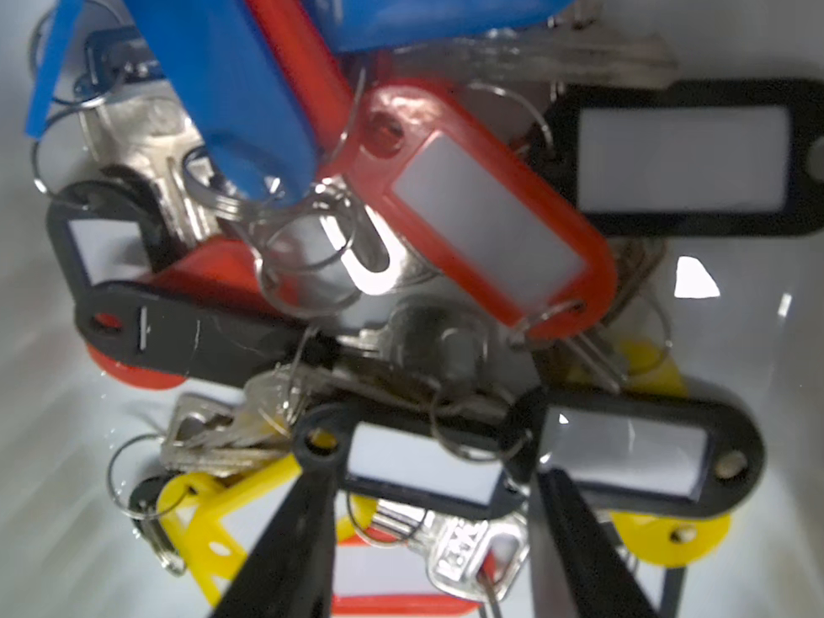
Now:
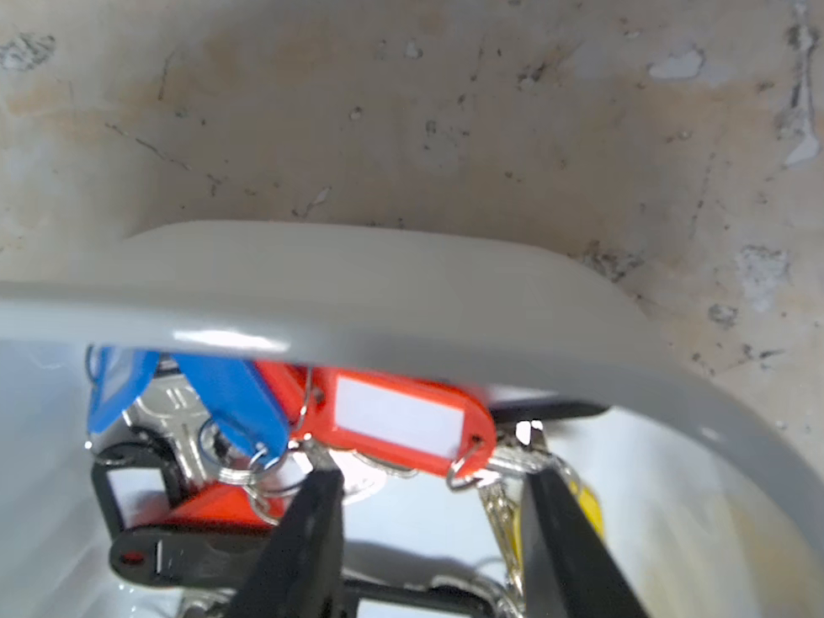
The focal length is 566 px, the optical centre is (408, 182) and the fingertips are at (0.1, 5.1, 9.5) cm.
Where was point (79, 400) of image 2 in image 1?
[18, 101]
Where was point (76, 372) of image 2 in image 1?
[15, 70]
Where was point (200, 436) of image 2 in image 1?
[189, 166]
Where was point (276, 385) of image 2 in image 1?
[303, 79]
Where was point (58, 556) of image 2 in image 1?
[4, 321]
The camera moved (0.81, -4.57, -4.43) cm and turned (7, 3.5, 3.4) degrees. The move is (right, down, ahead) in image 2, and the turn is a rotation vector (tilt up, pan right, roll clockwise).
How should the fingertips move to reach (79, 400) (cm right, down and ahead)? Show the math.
In image 1: (18, 101)
Lens distortion: small, but non-square pixels can throw off triangulation
Depth by eye ≈ 14.1 cm
Right of the camera ≈ -8.3 cm
Down from the camera ≈ 5.1 cm
From the fingertips = (right, down, depth) - fingertips = (-8.3, 5.1, 14.1) - (0.1, 5.1, 9.5) = (-8.4, 0.0, 4.6) cm
Between the fingers? no
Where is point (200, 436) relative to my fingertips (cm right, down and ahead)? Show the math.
In image 1: (189, 166)
Lens distortion: small, but non-square pixels can throw off triangulation
Depth by eye ≈ 13.5 cm
Right of the camera ≈ -5.0 cm
Down from the camera ≈ 5.7 cm
From the fingertips = (right, down, depth) - fingertips = (-5.0, 5.7, 13.5) - (0.1, 5.1, 9.5) = (-5.1, 0.6, 4.0) cm
Between the fingers? no
